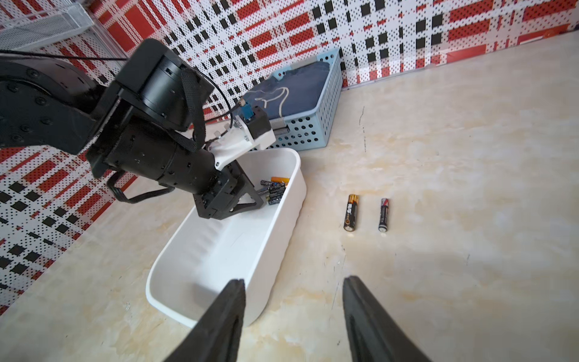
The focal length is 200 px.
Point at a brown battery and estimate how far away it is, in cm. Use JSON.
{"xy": [352, 199], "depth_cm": 28.3}
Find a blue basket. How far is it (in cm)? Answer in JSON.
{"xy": [306, 134], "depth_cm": 39.4}
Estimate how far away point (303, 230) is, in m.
0.296
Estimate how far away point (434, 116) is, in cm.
34.7
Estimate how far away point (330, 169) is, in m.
0.358
